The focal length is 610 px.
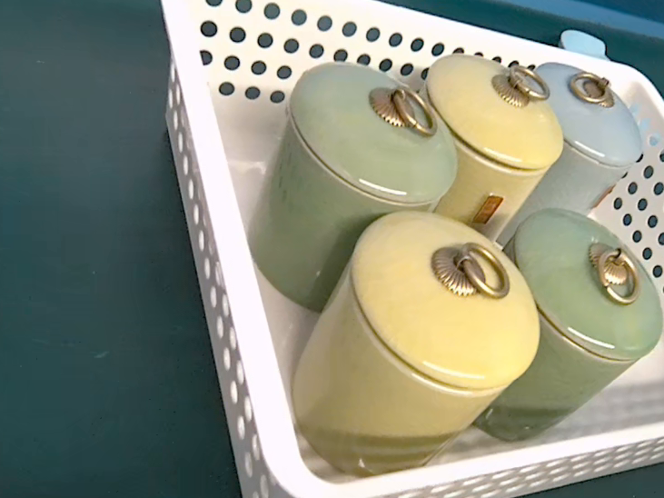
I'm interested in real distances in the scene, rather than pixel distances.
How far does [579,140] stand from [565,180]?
0.078 ft

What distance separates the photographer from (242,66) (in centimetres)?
35.0

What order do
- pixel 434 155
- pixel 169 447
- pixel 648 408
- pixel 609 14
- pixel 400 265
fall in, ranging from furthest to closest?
pixel 609 14
pixel 648 408
pixel 434 155
pixel 169 447
pixel 400 265

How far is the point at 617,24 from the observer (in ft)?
2.32

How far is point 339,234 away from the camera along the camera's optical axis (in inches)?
10.58

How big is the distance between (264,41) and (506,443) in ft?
0.81

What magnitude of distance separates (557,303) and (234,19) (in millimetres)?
208

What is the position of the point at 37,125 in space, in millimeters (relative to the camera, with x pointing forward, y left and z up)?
(319, 137, 52)

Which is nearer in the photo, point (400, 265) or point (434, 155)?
point (400, 265)

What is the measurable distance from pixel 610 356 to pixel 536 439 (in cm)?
7.7

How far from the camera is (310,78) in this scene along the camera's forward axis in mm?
268

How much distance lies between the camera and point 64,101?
0.33 metres

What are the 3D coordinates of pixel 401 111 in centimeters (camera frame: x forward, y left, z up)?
(26.3, -3.1, 5.2)

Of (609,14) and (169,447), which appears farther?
(609,14)

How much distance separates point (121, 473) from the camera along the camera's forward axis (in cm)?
23.0

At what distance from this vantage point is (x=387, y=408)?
219mm

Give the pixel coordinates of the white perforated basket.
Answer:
[481, 485]

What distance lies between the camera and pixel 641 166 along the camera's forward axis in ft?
1.37
